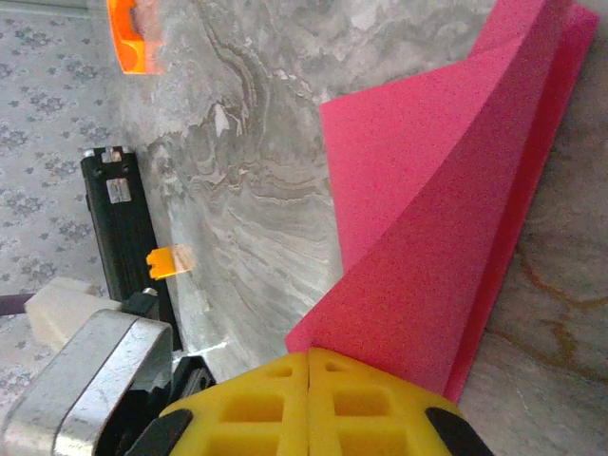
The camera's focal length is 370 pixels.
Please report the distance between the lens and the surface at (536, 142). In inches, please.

About 2.8 inches.

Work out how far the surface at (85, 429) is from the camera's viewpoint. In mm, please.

About 86 millimeters.

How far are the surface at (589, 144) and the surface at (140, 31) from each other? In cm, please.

About 38.4 centimeters.

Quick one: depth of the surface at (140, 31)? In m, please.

About 0.343 meters.

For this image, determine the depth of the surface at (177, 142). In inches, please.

About 12.1 inches.

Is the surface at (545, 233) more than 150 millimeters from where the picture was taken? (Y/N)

N.

